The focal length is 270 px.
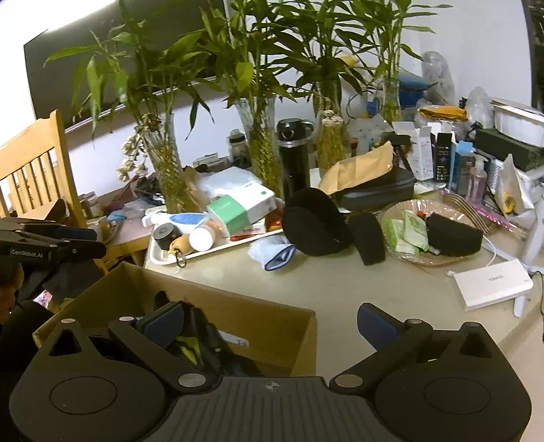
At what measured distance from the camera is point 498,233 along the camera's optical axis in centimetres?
47.2

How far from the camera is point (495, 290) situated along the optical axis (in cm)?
32.7

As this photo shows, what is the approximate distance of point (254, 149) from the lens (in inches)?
27.64

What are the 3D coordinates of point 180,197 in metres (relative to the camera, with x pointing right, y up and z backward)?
(-0.250, 0.066, -0.706)

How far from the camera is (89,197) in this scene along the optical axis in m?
0.983

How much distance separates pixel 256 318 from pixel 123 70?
1.901 feet

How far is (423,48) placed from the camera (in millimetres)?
1138

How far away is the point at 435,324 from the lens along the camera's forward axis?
343 mm

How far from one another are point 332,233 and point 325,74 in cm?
45.6

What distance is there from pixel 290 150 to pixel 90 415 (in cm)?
57.0

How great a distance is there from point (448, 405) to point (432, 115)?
39.70 inches

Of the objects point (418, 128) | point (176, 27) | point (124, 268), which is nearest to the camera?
point (124, 268)

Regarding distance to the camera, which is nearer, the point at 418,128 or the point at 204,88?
the point at 418,128

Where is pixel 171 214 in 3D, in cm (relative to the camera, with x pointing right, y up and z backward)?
(-27.6, 2.1, -69.9)

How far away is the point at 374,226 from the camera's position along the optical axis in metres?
0.493

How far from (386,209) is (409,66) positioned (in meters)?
1.105

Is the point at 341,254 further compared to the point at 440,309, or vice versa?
the point at 341,254

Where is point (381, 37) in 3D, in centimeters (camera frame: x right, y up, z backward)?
(35.0, 60.5, -66.4)

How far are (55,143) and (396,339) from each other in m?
0.900

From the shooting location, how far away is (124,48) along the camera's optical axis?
0.446 meters

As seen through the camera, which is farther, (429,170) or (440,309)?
(429,170)

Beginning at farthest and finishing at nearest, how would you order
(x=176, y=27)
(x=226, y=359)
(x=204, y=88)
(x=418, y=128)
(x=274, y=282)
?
(x=204, y=88) → (x=176, y=27) → (x=418, y=128) → (x=274, y=282) → (x=226, y=359)

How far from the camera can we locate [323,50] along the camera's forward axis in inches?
26.04
